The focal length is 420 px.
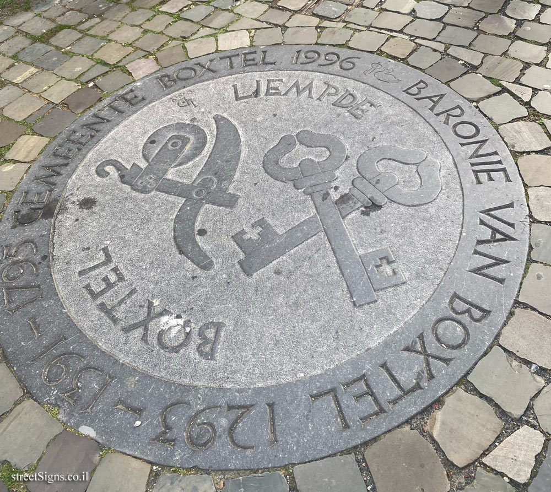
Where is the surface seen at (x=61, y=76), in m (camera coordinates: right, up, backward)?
(-1.84, 1.46, -3.62)

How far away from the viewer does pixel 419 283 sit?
2.19 metres

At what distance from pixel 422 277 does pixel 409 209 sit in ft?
1.49

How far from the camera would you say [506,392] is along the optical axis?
187 cm

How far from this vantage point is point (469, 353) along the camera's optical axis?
1.97 m

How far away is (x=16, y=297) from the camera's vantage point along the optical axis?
2.38m

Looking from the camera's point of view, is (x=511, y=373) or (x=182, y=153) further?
(x=182, y=153)

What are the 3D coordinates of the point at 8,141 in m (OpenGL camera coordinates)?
(-2.02, 0.79, -3.18)

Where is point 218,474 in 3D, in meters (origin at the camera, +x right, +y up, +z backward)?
(-0.25, -0.98, -1.81)

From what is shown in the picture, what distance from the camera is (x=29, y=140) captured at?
3154 mm

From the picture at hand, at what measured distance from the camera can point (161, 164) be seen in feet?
9.37

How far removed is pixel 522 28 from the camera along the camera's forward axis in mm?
3346

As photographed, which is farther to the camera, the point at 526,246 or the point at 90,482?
the point at 526,246

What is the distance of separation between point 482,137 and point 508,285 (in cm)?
107

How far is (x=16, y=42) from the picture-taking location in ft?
13.3

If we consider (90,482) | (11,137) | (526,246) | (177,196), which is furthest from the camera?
(11,137)

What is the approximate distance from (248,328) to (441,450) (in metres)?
1.02

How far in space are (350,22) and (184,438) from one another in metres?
3.47

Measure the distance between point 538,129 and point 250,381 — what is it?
2412 mm

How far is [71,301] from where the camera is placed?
91.5 inches

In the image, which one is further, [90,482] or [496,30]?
[496,30]

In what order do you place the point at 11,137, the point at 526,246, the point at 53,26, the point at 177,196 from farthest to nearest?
the point at 53,26 → the point at 11,137 → the point at 177,196 → the point at 526,246

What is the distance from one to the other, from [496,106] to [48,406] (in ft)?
10.6
